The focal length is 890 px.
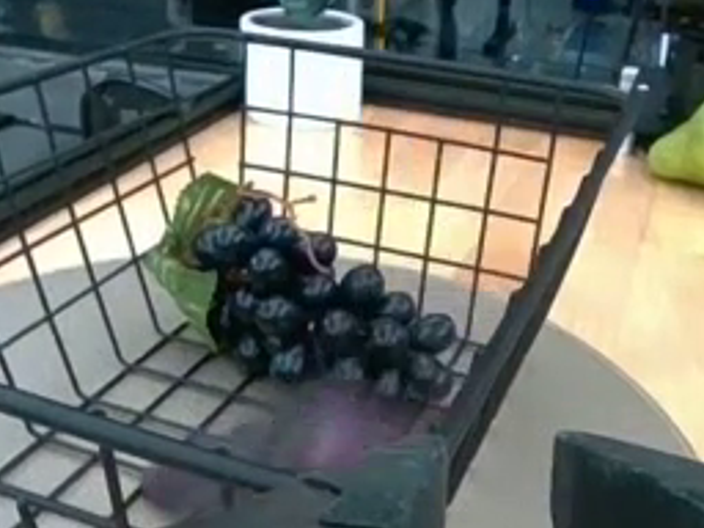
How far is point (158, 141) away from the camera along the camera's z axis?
64.5cm

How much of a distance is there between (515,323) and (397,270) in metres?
0.292

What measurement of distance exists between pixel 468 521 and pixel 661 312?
0.707 feet

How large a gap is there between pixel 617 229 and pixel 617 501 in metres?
0.544

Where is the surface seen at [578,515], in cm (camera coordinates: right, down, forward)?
(2.4, 2.7, 9.1)

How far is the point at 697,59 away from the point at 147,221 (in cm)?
43.1

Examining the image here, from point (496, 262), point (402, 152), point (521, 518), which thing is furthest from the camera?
point (402, 152)

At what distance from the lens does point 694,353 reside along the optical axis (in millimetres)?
464

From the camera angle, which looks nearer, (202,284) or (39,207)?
(202,284)

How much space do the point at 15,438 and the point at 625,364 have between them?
0.965 feet

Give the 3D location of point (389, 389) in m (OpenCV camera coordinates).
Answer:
(0.017, 0.055, 0.384)

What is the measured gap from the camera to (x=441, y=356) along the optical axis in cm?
43.2

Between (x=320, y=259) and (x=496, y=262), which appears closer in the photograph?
(x=320, y=259)

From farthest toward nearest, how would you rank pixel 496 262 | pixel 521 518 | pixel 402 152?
1. pixel 402 152
2. pixel 496 262
3. pixel 521 518

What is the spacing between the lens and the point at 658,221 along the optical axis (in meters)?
0.609

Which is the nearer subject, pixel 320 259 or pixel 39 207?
pixel 320 259

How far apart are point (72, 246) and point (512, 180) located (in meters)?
0.315

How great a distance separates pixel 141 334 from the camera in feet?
1.469

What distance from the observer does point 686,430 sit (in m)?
0.403

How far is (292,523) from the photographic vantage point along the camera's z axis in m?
0.066

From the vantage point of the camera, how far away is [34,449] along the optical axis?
37.9 centimetres

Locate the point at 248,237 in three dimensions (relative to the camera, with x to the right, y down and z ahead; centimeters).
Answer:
(-4.4, -1.1, 39.0)

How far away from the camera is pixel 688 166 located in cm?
64.1
